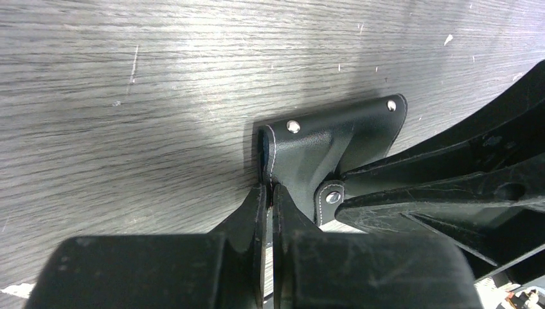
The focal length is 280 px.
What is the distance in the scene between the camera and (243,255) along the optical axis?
0.200 feet

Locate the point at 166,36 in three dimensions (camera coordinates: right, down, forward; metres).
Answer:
(-0.035, -0.039, 0.092)

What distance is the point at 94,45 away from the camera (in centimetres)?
8.2

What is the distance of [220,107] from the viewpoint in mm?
117

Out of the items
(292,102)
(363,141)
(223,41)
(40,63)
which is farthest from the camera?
(363,141)

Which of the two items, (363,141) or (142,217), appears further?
(363,141)

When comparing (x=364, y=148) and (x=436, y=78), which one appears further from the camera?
(x=436, y=78)

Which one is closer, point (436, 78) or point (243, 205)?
point (243, 205)

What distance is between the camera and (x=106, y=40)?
0.271 feet

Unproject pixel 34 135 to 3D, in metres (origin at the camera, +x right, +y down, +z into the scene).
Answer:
(-0.072, -0.006, 0.083)

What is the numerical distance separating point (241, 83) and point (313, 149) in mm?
54

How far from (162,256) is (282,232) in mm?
53

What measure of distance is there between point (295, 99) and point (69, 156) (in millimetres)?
97

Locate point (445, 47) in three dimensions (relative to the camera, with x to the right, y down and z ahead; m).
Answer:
(0.131, -0.081, 0.208)

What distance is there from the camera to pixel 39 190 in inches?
3.55

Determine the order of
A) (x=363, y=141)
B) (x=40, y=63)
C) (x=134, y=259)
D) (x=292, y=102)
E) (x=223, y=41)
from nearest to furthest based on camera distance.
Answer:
(x=134, y=259) < (x=40, y=63) < (x=223, y=41) < (x=292, y=102) < (x=363, y=141)

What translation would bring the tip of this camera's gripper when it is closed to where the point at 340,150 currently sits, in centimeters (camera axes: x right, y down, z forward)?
(4.3, -2.1, 1.2)

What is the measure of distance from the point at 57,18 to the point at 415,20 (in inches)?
7.14

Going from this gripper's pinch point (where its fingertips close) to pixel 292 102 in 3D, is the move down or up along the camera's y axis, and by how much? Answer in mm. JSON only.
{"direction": "up", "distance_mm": 45}

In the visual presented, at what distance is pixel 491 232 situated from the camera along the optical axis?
0.454ft

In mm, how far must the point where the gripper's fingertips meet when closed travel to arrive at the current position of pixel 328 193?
43

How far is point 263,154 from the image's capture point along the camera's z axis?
0.451 ft

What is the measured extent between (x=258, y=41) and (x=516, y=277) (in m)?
0.172

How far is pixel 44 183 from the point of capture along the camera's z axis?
0.295 ft

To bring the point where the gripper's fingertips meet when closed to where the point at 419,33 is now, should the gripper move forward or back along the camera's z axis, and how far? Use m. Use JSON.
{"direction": "forward", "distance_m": 0.029}

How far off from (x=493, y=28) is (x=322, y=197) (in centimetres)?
22.6

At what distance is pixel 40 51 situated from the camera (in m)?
0.075
